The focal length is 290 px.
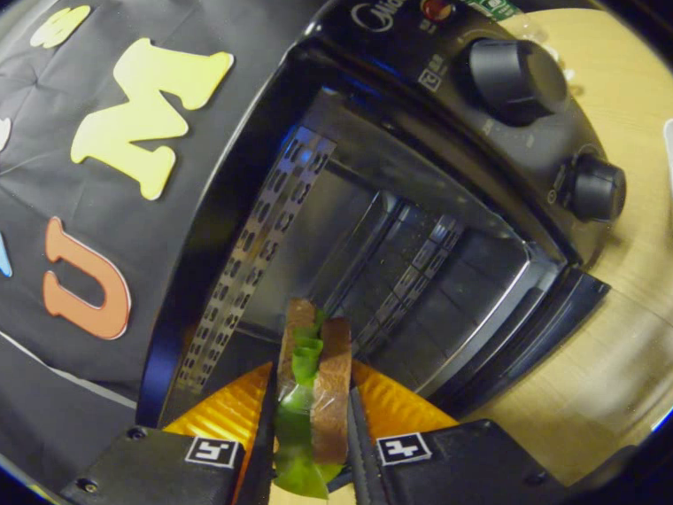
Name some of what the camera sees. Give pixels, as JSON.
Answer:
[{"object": "electric oven", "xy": [365, 219]}, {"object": "wire rack", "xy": [409, 273]}]

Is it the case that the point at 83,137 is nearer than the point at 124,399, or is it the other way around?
the point at 83,137

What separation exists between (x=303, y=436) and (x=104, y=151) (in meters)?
0.63

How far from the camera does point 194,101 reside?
15.83 inches

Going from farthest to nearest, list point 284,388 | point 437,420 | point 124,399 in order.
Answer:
point 124,399 > point 284,388 > point 437,420

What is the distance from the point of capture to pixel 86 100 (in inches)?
13.16

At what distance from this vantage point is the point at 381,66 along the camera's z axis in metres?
0.07

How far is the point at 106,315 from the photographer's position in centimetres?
50.9

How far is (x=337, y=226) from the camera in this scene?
19.04 inches

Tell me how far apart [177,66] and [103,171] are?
0.932 ft

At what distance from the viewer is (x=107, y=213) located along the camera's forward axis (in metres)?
0.43

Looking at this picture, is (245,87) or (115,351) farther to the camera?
(115,351)

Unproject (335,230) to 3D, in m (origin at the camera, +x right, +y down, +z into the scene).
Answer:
(-0.002, -0.042, 0.484)

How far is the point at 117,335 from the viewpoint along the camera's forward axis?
0.54 metres

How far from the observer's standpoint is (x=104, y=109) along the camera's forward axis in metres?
0.36

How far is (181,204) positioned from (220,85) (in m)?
0.27

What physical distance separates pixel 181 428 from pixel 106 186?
58.0 cm

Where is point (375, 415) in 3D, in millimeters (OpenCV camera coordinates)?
(16, 64, 84)
